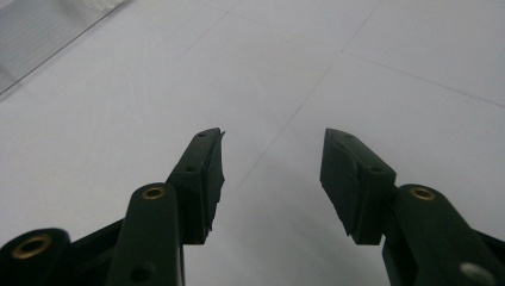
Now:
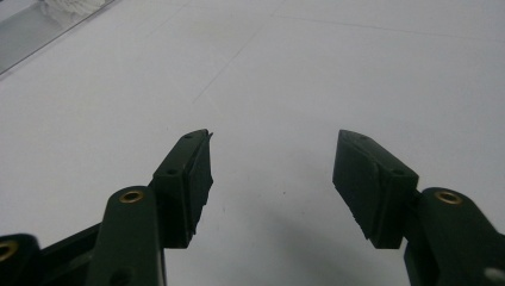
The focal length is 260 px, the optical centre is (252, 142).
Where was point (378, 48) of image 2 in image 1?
[495, 145]
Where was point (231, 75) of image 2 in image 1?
[287, 151]
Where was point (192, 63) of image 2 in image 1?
[236, 118]
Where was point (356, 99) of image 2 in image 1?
hidden
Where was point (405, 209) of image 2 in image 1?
on the gripper
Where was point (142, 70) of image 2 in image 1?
[172, 116]
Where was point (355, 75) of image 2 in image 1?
[460, 190]
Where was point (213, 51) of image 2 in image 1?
[264, 103]
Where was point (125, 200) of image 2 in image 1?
on the gripper
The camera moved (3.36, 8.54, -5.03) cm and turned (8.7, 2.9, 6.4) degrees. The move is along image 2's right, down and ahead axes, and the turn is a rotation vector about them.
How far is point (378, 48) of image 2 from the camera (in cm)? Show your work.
Same point in image 1: (495, 145)
Lens distortion: small
Corrected for the turn = (495, 145) rotated by (-8.7, -2.9, -6.4) degrees = (474, 158)
Parallax in y = 158 - 48 = 110 px
Pixels from centre = 158 - 142 = 16 px
Depth = (focal length × move down - pixels from centre × move ahead) / parallax = (260 × 8.54 - 16 × (-5.03)) / 110 = (2220.4 - (-80.48)) / 110 = 2300.88 / 110 = 20.9 cm
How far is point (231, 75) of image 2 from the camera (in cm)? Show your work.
Same point in image 1: (287, 151)
Lens distortion: small
Corrected for the turn = (287, 151) rotated by (-8.7, -2.9, -6.4) degrees = (277, 188)
Parallax in y = 188 - 75 = 113 px
Pixels from centre = 188 - 142 = 46 px
Depth = (focal length × move down - pixels from centre × move ahead) / parallax = (260 × 8.54 - 46 × (-5.03)) / 113 = (2220.4 - (-231.38)) / 113 = 2451.78 / 113 = 21.7 cm
